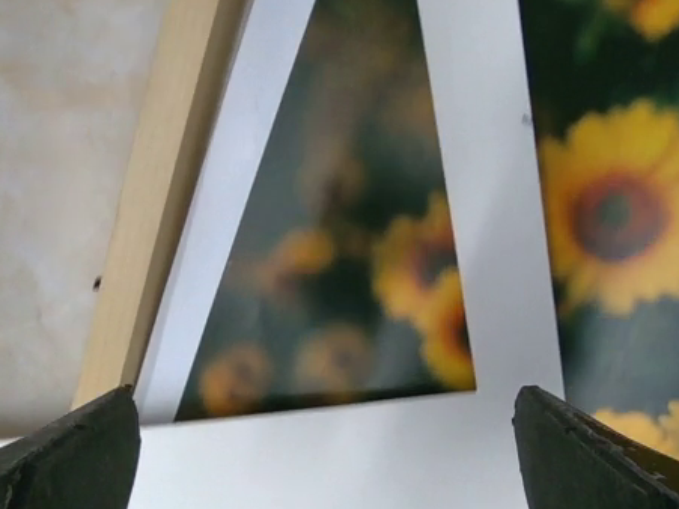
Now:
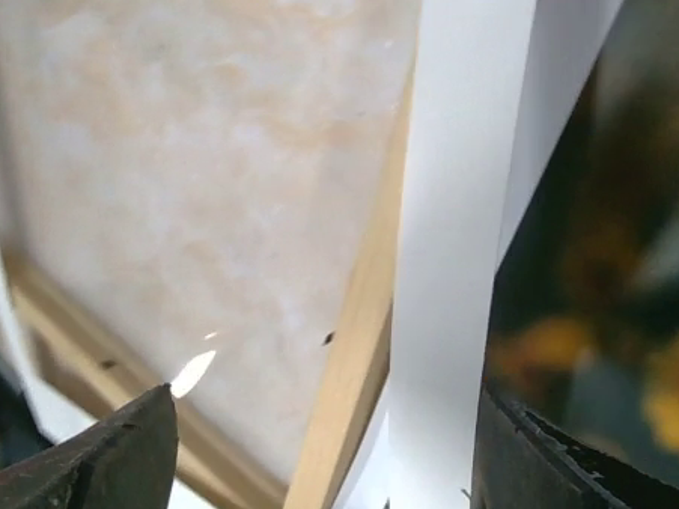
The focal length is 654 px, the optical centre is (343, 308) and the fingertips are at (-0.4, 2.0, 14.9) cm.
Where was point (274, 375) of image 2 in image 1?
[32, 347]
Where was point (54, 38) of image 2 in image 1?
out of view
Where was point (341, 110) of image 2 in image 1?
[93, 74]
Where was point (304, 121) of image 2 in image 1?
[55, 86]
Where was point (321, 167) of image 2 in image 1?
[74, 129]
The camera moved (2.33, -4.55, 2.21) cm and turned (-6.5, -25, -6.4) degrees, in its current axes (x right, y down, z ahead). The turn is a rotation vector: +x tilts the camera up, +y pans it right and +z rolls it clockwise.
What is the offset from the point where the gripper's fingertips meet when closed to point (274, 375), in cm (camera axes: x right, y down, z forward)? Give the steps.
Same point in image 1: (32, 347)
Lens distortion: small
Corrected for the turn = (32, 347) rotated by (6.5, 25, 6.4) degrees = (339, 255)
Shift in y = 255 − 375 = -120 px
Pixels from centre = 255 − 308 = -53 px
Depth = (focal length × move down − pixels from centre × move ahead) / shift = (654 × (-4.55) − (-53) × 2.21) / (-120) = (-2975.7 − (-117.13)) / (-120) = -2858.57 / (-120) = 23.8 cm
Right of the camera = (x − centre x) × depth / focal length = (274 − 343) × 23.8 / 654 = -2.5 cm
Down from the camera = (y − centre y) × depth / focal length = (375 − 308) × 23.8 / 654 = 2.4 cm
From the fingertips = (right, down, depth) − fingertips = (-2.5, 2.4, 23.8) − (-0.4, 2.0, 14.9) = (-2.1, 0.4, 8.9) cm
Would closing now pinch that exact spot? no
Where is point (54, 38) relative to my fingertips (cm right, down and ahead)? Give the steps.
Same point in image 1: out of view, so can't triangulate
Estimated depth ≈ 26.8 cm
Right of the camera ≈ -12.0 cm
Down from the camera ≈ -11.2 cm
From the fingertips = (right, down, depth) − fingertips = (-12.0, -11.2, 26.8) − (-0.4, 2.0, 14.9) = (-11.6, -13.2, 11.9) cm
Would closing now pinch that exact spot? no
